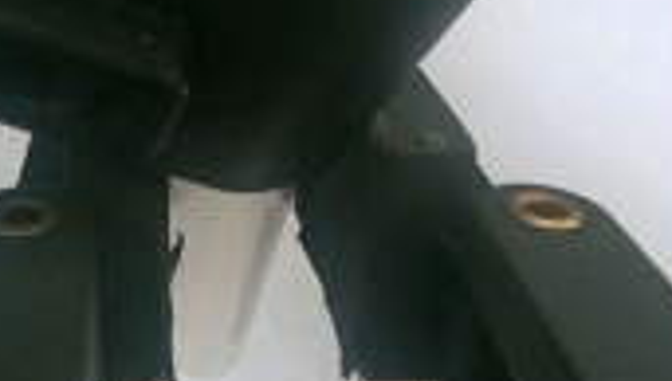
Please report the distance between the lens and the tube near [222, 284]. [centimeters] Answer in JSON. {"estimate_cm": 10.3}
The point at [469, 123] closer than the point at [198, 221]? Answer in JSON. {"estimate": false}
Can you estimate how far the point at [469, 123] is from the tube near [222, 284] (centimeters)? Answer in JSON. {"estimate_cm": 19.6}
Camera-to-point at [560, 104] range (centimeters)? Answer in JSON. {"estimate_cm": 29.8}
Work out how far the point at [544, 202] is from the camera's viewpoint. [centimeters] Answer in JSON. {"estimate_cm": 8.0}
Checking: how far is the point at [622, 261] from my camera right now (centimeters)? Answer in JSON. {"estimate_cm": 7.4}
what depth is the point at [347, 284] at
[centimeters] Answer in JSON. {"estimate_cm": 8.7}
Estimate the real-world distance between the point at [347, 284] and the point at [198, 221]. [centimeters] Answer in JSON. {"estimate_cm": 2.0}
